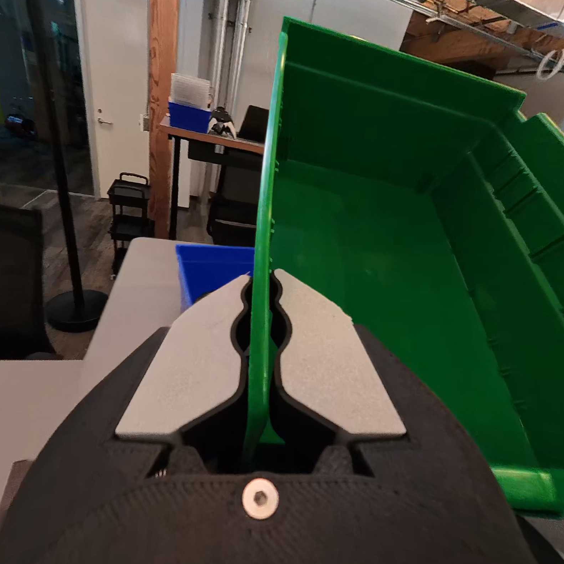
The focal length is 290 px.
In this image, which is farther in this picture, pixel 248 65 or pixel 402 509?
pixel 248 65

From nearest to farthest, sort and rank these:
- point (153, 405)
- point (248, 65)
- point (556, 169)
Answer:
point (153, 405)
point (556, 169)
point (248, 65)

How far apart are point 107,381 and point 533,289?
260mm

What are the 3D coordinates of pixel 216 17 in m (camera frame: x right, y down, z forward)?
(-0.792, -3.025, 3.497)

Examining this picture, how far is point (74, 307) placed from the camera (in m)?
1.717

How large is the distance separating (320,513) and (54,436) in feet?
0.187

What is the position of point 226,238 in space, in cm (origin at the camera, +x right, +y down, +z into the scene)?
(-42.4, -30.3, 211.0)

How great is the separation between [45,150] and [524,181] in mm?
6323

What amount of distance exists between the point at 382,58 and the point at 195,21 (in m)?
3.936

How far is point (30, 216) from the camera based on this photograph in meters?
0.792

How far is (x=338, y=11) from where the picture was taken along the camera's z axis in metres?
3.969

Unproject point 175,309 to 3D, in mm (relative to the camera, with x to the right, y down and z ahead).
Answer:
(-173, 48, 446)

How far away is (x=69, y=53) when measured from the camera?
10.642 ft

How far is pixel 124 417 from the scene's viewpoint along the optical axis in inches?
2.42

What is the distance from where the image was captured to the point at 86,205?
3377 millimetres

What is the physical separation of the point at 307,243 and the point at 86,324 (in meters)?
1.901

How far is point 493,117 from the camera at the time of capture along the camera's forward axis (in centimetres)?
27.3

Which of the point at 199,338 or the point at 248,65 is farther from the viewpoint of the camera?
the point at 248,65

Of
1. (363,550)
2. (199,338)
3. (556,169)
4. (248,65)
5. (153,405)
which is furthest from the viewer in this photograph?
(248,65)

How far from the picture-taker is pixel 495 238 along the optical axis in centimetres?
24.8

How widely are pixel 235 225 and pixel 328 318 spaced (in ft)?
7.627

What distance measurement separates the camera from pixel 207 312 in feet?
0.318
